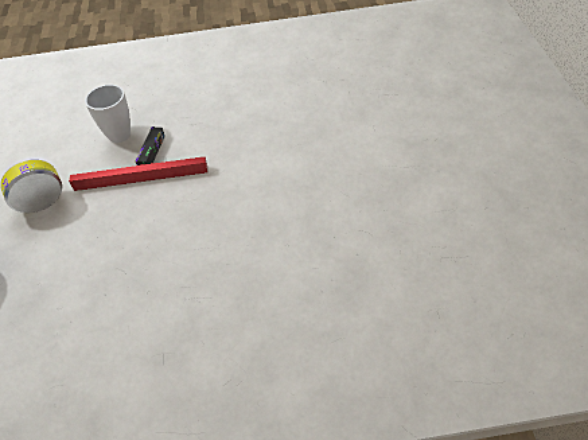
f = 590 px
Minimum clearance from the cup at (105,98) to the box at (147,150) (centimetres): 3.9
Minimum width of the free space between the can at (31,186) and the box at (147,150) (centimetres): 11.7
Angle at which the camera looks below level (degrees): 52
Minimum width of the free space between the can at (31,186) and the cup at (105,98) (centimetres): 10.6
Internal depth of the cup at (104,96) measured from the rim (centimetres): 8.2
